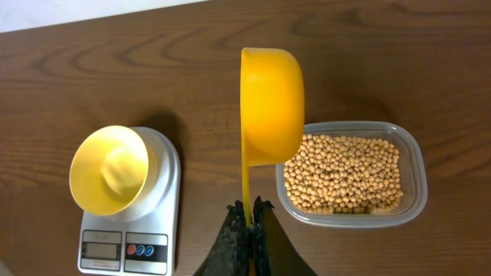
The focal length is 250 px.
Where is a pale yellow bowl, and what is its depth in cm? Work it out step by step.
Position in the image: (113, 169)
Opposite edges: (71, 190), (150, 149)
Apparent size = sqrt((150 - 71)**2 + (190 - 149)**2) = 89 px
Actual size ~ 12.1 cm
Distance from the camera = focal length * actual size / apparent size = 250 * 12.1 / 89 = 34.0 cm
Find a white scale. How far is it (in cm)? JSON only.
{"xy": [126, 245], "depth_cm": 35.9}
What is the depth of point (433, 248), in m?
0.305
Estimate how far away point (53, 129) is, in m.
0.466
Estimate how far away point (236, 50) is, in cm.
43.8
